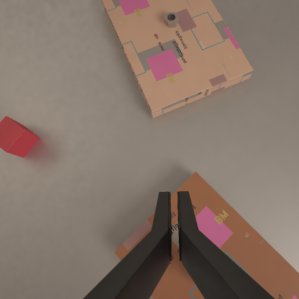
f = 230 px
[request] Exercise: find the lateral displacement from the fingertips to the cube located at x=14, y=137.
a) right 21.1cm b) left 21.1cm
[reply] b
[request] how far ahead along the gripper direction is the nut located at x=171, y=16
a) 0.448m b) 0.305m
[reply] b
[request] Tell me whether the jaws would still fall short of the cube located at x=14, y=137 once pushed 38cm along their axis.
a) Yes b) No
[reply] b
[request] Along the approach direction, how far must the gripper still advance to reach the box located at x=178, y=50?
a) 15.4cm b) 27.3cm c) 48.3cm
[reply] b
